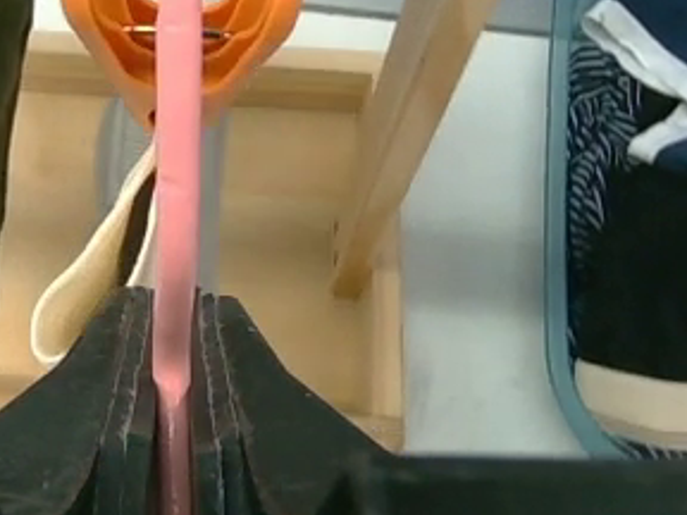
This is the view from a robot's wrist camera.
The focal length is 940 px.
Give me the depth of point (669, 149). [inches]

22.4 in

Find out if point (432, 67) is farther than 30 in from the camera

No

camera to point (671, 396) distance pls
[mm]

518 mm

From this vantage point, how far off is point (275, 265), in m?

0.559 m

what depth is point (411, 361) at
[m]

0.556 m

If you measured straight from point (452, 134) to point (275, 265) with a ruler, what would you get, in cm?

14.9 cm

